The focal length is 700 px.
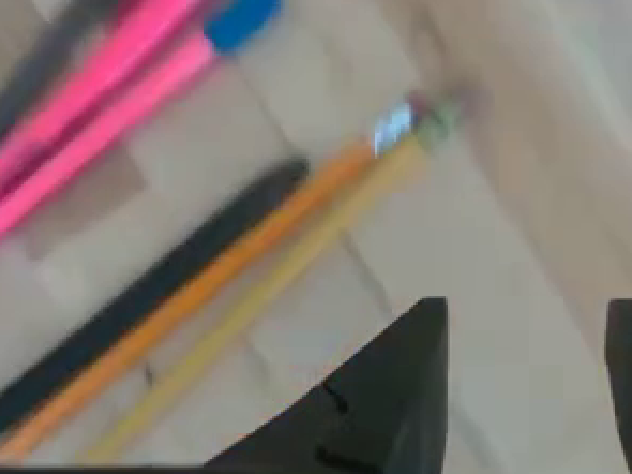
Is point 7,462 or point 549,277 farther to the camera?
point 7,462

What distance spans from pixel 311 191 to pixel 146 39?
64 millimetres

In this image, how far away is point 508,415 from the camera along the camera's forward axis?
0.674 ft

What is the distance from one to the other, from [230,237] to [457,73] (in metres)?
0.083

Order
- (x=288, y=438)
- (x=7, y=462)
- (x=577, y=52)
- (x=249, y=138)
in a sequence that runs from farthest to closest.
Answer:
(x=7, y=462) → (x=249, y=138) → (x=577, y=52) → (x=288, y=438)

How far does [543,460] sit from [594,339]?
0.132 ft

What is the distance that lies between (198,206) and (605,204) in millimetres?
123

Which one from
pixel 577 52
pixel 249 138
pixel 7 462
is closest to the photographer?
pixel 577 52

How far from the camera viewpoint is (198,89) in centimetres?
21.9

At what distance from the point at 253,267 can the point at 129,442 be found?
2.77 inches

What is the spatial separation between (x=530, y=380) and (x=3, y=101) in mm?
183

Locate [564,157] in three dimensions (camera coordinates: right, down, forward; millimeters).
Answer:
(72, -23, 192)

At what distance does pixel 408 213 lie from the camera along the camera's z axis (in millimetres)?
206

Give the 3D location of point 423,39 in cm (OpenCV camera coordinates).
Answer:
(3.1, -5.8, 20.0)

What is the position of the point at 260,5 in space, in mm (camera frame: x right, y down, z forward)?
(-15, -67, 205)

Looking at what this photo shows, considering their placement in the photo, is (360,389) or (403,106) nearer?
(360,389)

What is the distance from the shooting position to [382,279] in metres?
0.211

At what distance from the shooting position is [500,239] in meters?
0.200

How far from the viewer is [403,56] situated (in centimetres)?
20.2

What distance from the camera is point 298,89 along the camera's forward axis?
211 mm

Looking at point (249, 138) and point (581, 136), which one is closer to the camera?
point (581, 136)

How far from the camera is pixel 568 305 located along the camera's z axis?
0.646 ft

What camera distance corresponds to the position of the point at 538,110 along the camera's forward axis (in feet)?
0.633
